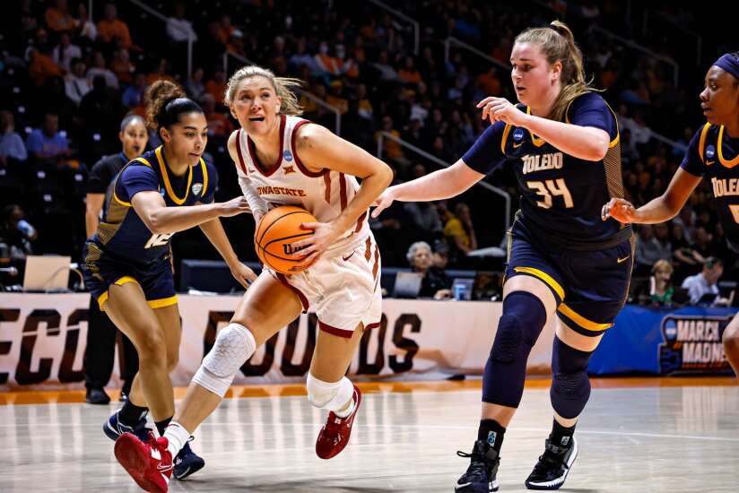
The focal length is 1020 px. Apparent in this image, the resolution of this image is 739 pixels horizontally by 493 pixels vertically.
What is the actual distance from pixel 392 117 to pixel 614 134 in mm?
12173

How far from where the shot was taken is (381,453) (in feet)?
17.7

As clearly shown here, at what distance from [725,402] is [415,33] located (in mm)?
11315

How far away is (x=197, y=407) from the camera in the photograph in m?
4.12

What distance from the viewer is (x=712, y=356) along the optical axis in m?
11.9

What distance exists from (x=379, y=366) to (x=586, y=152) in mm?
6696

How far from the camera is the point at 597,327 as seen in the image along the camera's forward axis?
172 inches

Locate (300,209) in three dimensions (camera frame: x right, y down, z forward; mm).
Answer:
(-289, -157, 4289)

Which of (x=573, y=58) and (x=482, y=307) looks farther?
(x=482, y=307)

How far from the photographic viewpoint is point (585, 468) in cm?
493

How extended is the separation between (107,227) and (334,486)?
205cm

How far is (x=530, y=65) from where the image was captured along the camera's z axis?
163 inches

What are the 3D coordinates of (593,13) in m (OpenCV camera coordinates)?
(4.80, -5.00, 21.83)

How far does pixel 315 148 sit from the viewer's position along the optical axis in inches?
166

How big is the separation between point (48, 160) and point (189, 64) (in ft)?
9.40

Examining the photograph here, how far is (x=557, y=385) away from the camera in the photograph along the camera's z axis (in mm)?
4469

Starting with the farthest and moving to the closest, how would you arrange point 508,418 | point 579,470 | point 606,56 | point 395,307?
point 606,56
point 395,307
point 579,470
point 508,418

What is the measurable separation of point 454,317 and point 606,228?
21.5ft

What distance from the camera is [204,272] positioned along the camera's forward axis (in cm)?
1064

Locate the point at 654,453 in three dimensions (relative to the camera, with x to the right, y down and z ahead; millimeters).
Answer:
(1536, 1115, 5484)

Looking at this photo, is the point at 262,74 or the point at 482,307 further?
the point at 482,307

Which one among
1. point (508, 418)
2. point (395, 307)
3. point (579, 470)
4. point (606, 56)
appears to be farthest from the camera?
point (606, 56)

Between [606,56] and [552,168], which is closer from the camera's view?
[552,168]
